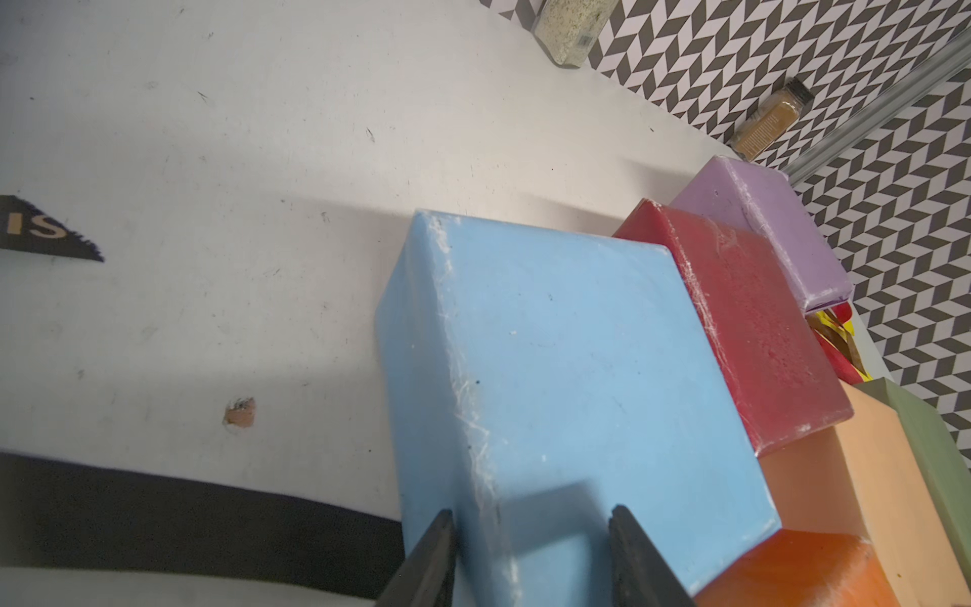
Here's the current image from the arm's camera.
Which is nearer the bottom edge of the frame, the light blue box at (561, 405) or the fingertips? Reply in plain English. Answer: The fingertips are closer to the bottom edge than the light blue box at (561, 405).
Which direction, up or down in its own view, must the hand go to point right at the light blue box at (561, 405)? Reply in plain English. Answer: Up, in the camera frame.
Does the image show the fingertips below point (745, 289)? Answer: Yes.
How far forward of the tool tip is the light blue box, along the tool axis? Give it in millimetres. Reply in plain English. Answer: 25 mm.
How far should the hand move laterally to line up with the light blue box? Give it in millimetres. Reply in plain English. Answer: That's 19 mm to the right.
